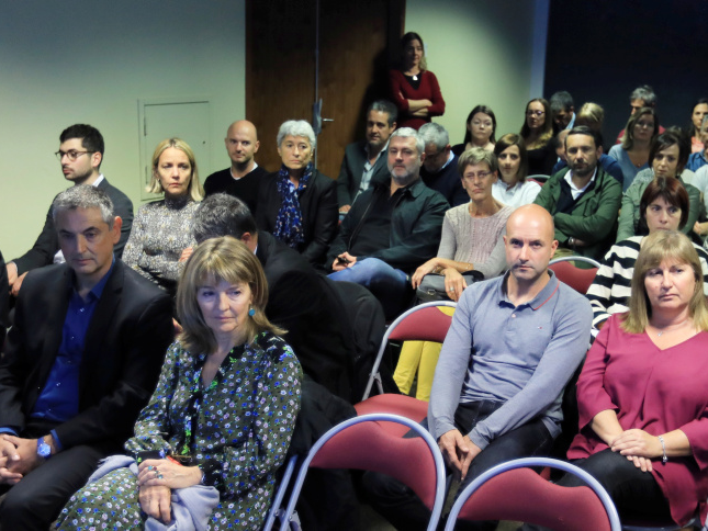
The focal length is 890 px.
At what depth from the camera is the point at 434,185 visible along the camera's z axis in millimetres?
5757

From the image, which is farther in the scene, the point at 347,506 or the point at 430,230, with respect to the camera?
the point at 430,230

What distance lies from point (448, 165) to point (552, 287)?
2906 millimetres

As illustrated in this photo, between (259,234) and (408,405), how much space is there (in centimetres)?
83

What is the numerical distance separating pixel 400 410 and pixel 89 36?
3.57 meters

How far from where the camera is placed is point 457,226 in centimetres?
447

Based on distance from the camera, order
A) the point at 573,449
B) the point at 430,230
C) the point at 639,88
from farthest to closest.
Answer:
the point at 639,88
the point at 430,230
the point at 573,449

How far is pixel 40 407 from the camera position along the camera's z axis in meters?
2.84

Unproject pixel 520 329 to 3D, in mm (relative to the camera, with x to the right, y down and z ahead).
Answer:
(546, 210, 2904)

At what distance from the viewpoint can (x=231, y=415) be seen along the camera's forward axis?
7.94 ft

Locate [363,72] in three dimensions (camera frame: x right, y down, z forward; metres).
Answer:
(0.09, -1.67, 7.72)

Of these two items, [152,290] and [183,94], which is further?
[183,94]

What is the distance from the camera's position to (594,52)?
9.24 metres

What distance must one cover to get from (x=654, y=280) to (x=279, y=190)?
2693mm

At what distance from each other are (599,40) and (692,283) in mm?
7034

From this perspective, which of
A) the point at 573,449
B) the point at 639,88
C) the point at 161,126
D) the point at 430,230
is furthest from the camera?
the point at 639,88

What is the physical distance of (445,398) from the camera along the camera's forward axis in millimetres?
2872

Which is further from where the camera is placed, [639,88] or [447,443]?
[639,88]

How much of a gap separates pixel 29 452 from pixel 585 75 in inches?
313

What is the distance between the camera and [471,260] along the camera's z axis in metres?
4.42

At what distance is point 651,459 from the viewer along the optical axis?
100 inches

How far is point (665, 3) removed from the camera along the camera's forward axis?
8.82 metres

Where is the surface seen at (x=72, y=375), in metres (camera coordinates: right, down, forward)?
(-0.89, 0.35, 2.83)
